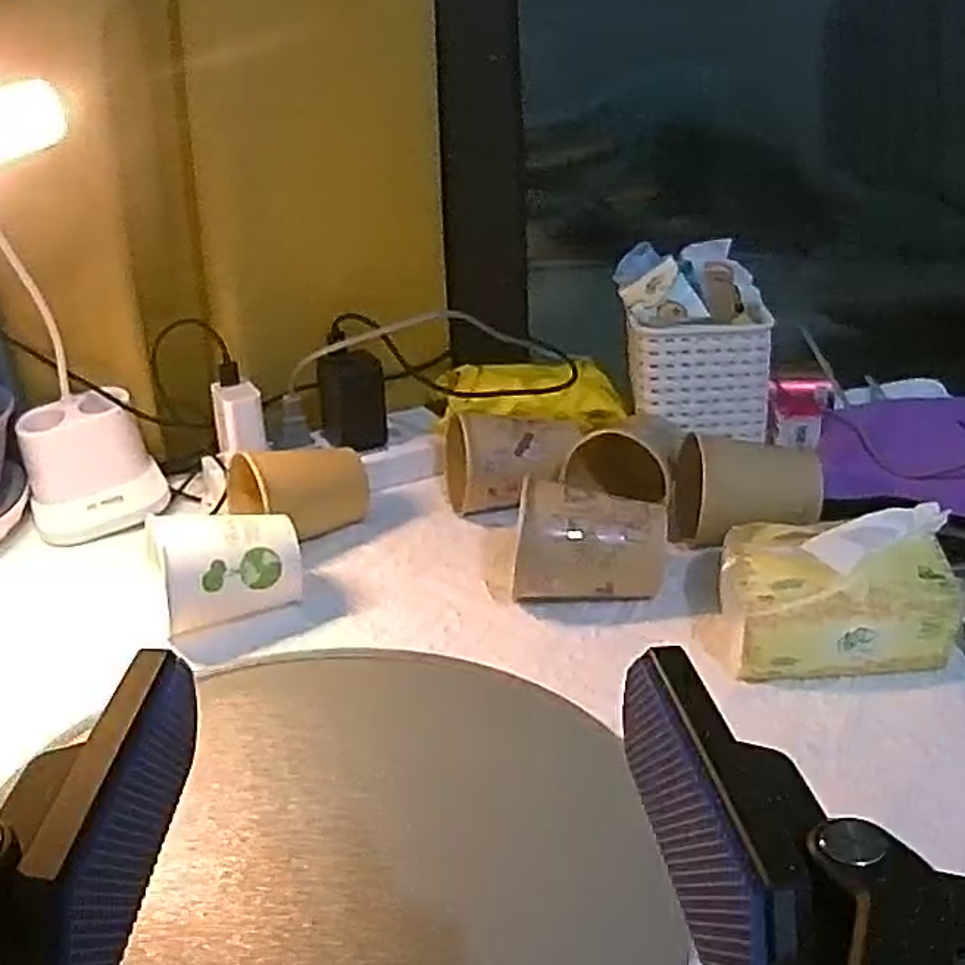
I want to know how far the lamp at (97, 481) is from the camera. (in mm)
645
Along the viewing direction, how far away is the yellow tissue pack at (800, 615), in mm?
407
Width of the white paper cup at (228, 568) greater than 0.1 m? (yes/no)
no
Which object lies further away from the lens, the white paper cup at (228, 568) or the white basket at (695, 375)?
white basket
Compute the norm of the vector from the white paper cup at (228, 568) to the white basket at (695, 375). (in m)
0.339
